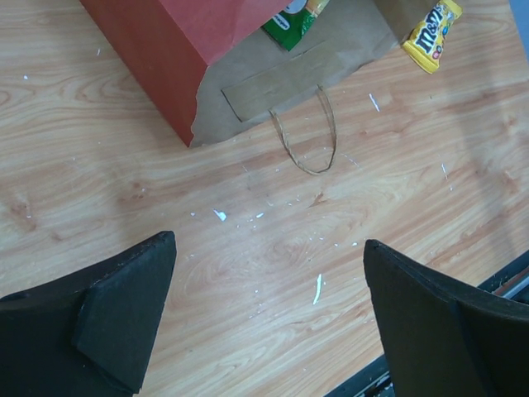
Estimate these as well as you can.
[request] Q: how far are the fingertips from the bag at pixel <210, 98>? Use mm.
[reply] 230 mm.
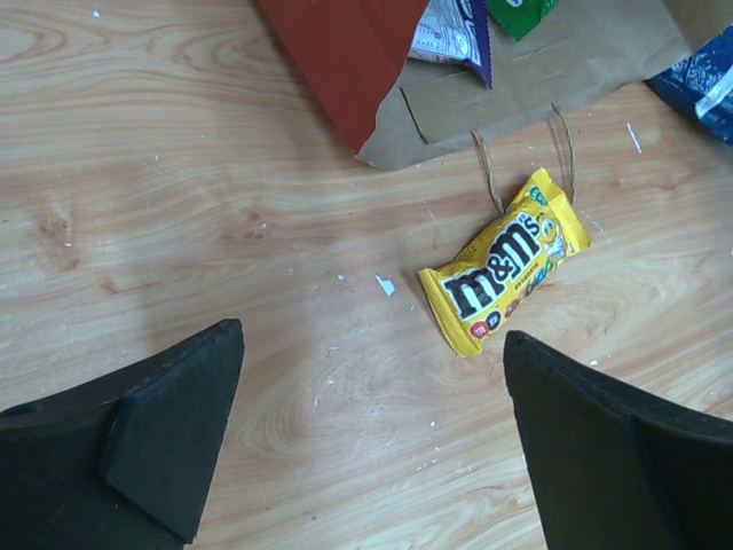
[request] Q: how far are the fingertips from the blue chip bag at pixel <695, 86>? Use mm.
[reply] 371 mm.
